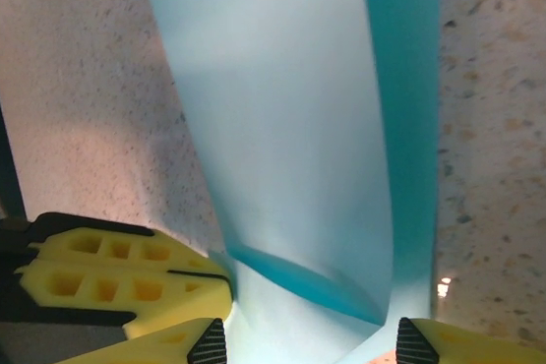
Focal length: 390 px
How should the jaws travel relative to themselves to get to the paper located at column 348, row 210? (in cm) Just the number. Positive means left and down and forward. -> (-1.0, -2.4, 1.9)
